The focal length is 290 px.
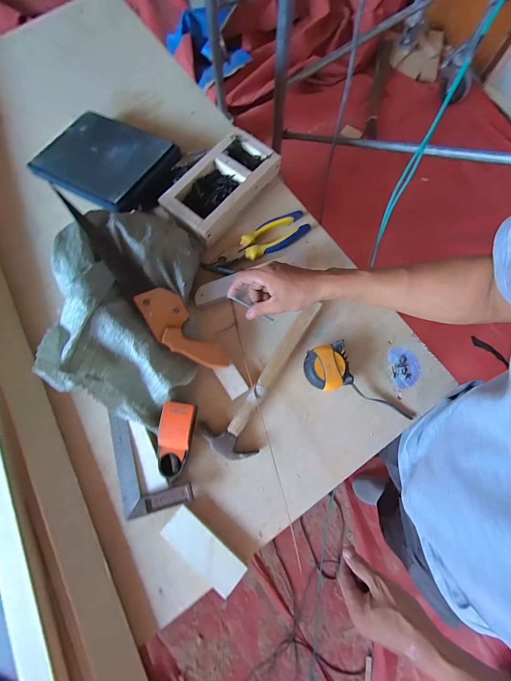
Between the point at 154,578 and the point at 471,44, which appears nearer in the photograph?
the point at 154,578

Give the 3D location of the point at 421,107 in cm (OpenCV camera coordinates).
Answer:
(86.1, -120.4, 149.0)

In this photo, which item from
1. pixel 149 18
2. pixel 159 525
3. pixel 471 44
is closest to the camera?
pixel 159 525

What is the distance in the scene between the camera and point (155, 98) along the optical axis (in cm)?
62.8

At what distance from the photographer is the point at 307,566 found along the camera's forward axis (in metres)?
1.076

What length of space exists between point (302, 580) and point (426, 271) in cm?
120.3

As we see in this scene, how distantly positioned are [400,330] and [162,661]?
54.20 inches

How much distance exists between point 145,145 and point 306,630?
1.534m

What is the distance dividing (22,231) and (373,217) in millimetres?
1558

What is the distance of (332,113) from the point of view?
1.519 metres

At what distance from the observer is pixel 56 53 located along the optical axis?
2.055 ft

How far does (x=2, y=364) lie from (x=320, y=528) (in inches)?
46.09

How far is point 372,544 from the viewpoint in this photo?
105.6 cm

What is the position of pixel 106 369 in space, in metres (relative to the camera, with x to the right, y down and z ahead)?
(-0.231, 0.045, 0.446)

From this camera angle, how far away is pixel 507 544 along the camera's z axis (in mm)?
223

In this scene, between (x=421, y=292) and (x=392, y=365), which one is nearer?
(x=421, y=292)

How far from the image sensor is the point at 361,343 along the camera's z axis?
505 mm

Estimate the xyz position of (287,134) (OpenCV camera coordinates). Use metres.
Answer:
(0.112, -0.713, 0.997)

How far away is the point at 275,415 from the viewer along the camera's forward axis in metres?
0.482

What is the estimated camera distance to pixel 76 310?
0.399 meters

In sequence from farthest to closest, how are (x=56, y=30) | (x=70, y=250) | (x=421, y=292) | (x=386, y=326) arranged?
(x=56, y=30)
(x=386, y=326)
(x=70, y=250)
(x=421, y=292)

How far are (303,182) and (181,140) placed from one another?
0.965m

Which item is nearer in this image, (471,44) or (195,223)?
(195,223)
